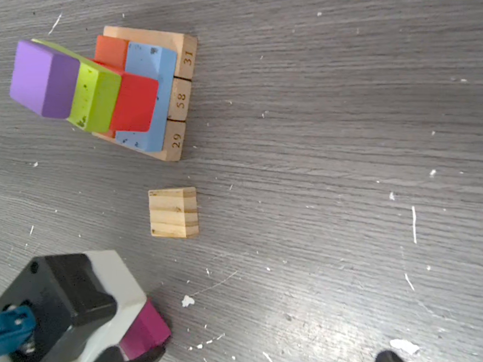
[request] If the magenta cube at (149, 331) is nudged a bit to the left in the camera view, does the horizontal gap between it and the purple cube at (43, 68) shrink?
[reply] Yes.
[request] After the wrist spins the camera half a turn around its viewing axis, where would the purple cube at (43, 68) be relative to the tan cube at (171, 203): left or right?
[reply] Right.
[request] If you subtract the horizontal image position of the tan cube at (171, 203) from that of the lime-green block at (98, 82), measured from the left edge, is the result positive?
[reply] No.
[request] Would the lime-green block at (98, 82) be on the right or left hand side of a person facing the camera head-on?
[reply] Right.
